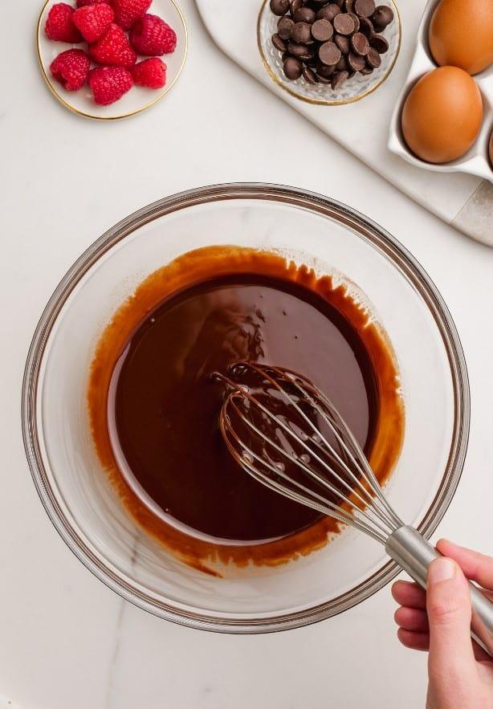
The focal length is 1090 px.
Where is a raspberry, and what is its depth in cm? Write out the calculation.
Position in the image: (152, 36)
Opposite edges: (132, 28), (176, 45)
Apparent span = sqrt((176 - 132)**2 + (45 - 28)**2) = 47 px
Actual span ~ 2.5 cm
Depth = focal length * actual span / apparent span = 1090 * 2.5 / 47 = 58.0 cm
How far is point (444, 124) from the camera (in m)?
0.566
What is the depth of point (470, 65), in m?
0.580
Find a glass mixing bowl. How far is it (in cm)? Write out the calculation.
Position in the image: (80, 463)
Opposite edges: (83, 563), (398, 245)
Apparent span = sqrt((398 - 83)**2 + (563 - 245)**2) = 448 px
Actual span ~ 23.2 cm
Depth = focal length * actual span / apparent span = 1090 * 23.2 / 448 = 56.4 cm
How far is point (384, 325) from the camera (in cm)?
57.6
